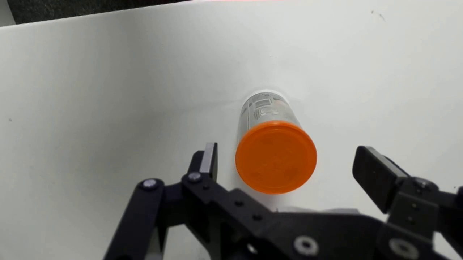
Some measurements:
Q: gripper aperture needed for the orange lid at <275, 156>? Tell me briefly.
A: Probably around 7.7 cm.
Q: How far does the camera sit from the orange lid at <275, 156>? Tell me briefly.
A: Approximately 23.7 cm.
